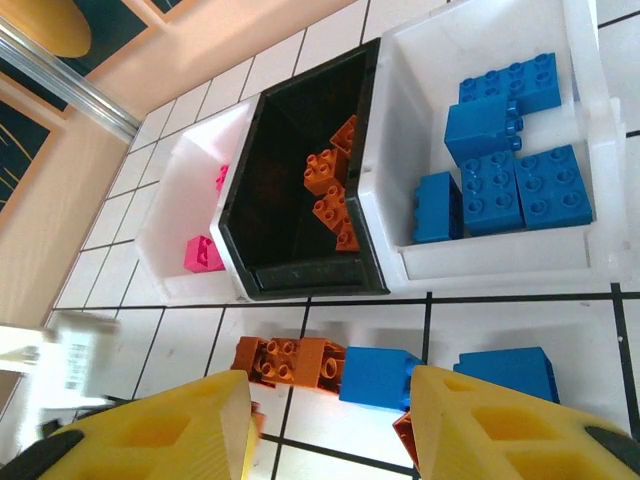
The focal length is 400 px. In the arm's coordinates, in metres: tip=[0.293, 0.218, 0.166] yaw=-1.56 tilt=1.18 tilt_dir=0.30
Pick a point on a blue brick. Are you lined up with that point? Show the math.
Blue brick: pixel (552, 190)
Going straight down, the gripper lands at: (502, 459)
Error right in the image ≈ 0.068 m
Error up in the image ≈ 0.125 m
Image right, in the arm's axes = (cos(yaw), sin(yaw)) = (cos(-1.56), sin(-1.56)) = (0.011, -1.000)
Image up, in the arm's axes = (-sin(yaw), cos(yaw)) = (1.000, 0.011)
Move = error right * image right + error up * image up = 0.068 * (0.011, -1.000) + 0.125 * (1.000, 0.011) = (0.126, -0.067) m
Target = tip + move = (0.293, 0.218) + (0.126, -0.067) = (0.419, 0.151) m
Length of the move = sqrt(0.126^2 + (-0.067)^2) = 0.143 m
Lined up (within 0.02 m)? 0.143 >= 0.02, so no
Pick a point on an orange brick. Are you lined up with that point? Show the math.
Orange brick: pixel (325, 172)
Going straight down, the gripper lands at: (502, 459)
Error right in the image ≈ -0.077 m
Error up in the image ≈ 0.218 m
Image right, in the arm's axes = (cos(yaw), sin(yaw)) = (cos(-1.56), sin(-1.56)) = (0.011, -1.000)
Image up, in the arm's axes = (-sin(yaw), cos(yaw)) = (1.000, 0.011)
Move = error right * image right + error up * image up = -0.077 * (0.011, -1.000) + 0.218 * (1.000, 0.011) = (0.217, 0.079) m
Target = tip + move = (0.293, 0.218) + (0.217, 0.079) = (0.510, 0.297) m
Length of the move = sqrt(0.217^2 + 0.079^2) = 0.231 m
Lined up (within 0.02 m)? 0.231 >= 0.02, so no
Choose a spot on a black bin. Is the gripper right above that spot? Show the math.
Black bin: pixel (276, 239)
Going straight down, the gripper lands at: (502, 459)
Error right in the image ≈ -0.129 m
Error up in the image ≈ 0.171 m
Image right, in the arm's axes = (cos(yaw), sin(yaw)) = (cos(-1.56), sin(-1.56)) = (0.011, -1.000)
Image up, in the arm's axes = (-sin(yaw), cos(yaw)) = (1.000, 0.011)
Move = error right * image right + error up * image up = -0.129 * (0.011, -1.000) + 0.171 * (1.000, 0.011) = (0.170, 0.131) m
Target = tip + move = (0.293, 0.218) + (0.170, 0.131) = (0.463, 0.349) m
Length of the move = sqrt(0.170^2 + 0.131^2) = 0.215 m
Lined up (within 0.02 m)? 0.215 >= 0.02, so no
